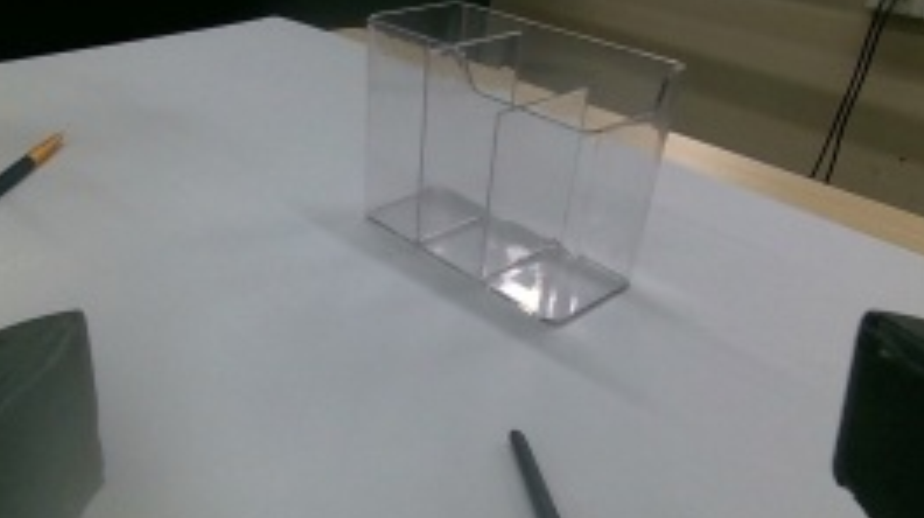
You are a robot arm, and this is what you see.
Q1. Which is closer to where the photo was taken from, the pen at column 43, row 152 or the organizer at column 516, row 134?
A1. The organizer is closest.

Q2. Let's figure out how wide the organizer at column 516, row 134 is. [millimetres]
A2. Probably around 132 mm.

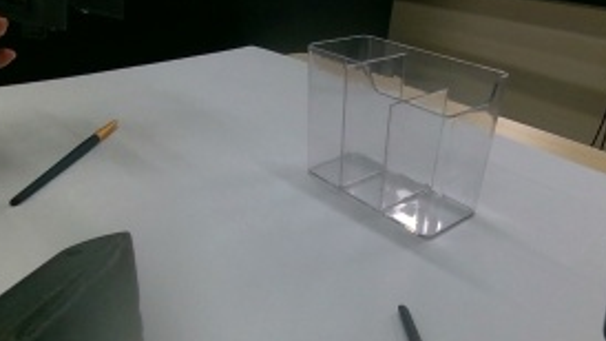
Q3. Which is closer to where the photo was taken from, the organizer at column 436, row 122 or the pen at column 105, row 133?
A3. The organizer is closest.

